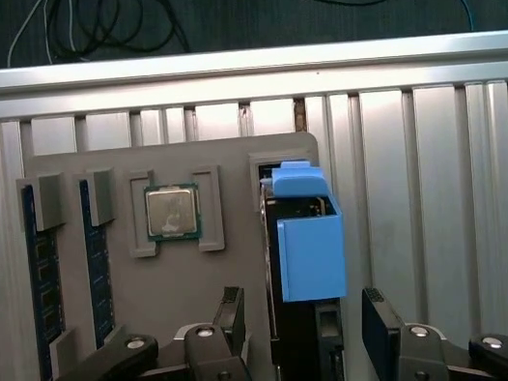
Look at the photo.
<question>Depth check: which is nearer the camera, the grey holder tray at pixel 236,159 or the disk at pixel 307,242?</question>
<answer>The disk</answer>
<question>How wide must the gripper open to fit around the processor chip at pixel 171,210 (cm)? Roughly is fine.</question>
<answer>4 centimeters</answer>
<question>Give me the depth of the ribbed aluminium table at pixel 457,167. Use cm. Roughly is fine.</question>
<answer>28 centimeters</answer>
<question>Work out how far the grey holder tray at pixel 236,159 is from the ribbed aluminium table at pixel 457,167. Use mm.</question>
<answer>164 millimeters</answer>
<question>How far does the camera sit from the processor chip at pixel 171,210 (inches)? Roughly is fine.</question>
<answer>10 inches</answer>
